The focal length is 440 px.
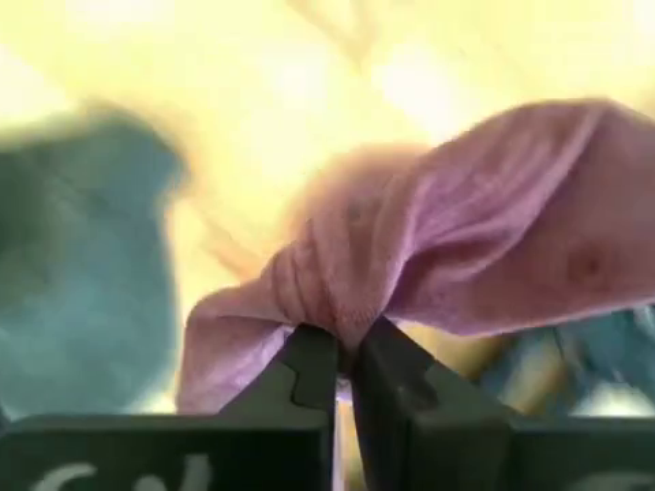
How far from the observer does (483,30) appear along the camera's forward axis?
309 mm

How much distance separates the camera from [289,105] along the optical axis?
31.0 centimetres

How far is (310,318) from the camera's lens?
0.096 meters

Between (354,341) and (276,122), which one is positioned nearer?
(354,341)

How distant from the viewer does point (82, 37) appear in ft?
0.988

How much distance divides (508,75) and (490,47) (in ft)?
0.076

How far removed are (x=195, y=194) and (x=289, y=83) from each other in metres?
0.102

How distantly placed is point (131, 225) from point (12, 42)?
6.02 inches

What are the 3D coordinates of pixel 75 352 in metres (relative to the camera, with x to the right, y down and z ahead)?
(-0.187, 0.079, 0.317)

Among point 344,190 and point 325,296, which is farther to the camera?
point 344,190

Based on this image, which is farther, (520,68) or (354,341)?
(520,68)

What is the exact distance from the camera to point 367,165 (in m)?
0.315

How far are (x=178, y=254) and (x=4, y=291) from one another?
0.433ft

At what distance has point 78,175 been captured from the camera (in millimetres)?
308

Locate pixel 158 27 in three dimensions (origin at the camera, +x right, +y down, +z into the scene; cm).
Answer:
(-11.8, -15.2, 30.2)

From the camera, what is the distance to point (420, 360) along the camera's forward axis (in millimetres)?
72

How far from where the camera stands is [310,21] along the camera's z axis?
0.305 metres

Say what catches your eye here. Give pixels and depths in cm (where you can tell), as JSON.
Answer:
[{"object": "pink hat", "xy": [326, 313], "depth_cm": 9.2}, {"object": "pink cloth", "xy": [511, 217]}]
